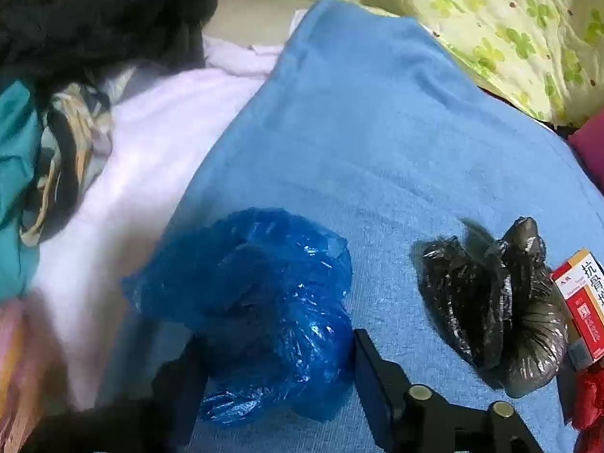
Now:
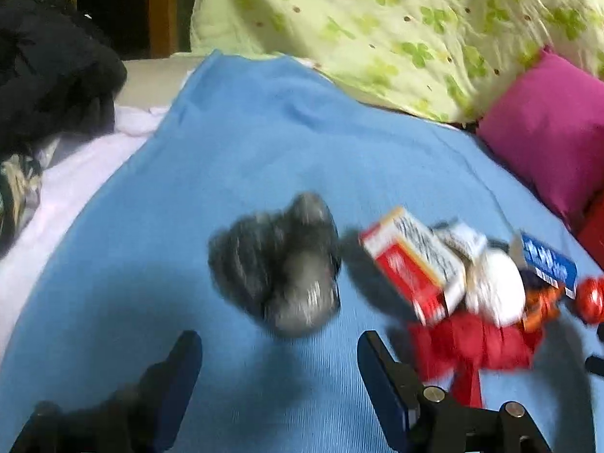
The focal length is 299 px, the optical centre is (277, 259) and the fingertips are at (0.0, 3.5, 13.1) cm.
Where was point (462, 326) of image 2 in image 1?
out of view
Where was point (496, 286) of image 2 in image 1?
out of view
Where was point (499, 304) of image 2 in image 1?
out of view
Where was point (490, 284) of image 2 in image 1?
out of view
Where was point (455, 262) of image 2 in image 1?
out of view
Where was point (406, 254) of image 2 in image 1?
[590, 302]
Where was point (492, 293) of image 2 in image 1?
out of view
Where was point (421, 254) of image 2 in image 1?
[601, 305]
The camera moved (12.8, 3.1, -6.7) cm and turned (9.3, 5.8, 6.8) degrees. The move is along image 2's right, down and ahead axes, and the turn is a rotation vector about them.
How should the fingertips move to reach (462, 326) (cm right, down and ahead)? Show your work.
In image 1: out of view, so can't triangulate
Estimated depth ≈ 17.3 cm
Right of the camera ≈ 12.7 cm
Down from the camera ≈ 4.6 cm
Offset = (right, down, depth) - fingertips = (12.7, 4.6, 17.3) - (0.0, 3.5, 13.1) = (12.7, 1.1, 4.2) cm
Between the fingers? no
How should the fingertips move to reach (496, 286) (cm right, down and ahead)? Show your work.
In image 1: out of view, so can't triangulate
Estimated depth ≈ 17.9 cm
Right of the camera ≈ 16.4 cm
Down from the camera ≈ 2.1 cm
Offset = (right, down, depth) - fingertips = (16.4, 2.1, 17.9) - (0.0, 3.5, 13.1) = (16.4, -1.4, 4.8) cm
Between the fingers? no
